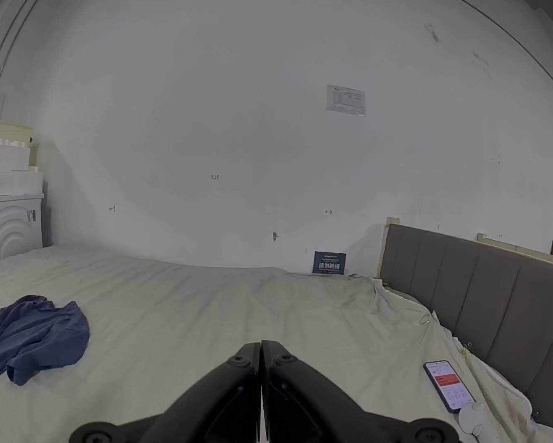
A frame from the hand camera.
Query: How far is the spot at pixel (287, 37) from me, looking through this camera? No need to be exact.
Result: Approximately 1127mm.
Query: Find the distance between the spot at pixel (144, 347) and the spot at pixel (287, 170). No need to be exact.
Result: Approximately 1018mm.
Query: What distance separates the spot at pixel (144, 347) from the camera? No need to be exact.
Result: Approximately 423mm.
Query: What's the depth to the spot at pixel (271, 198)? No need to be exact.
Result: Approximately 1211mm.
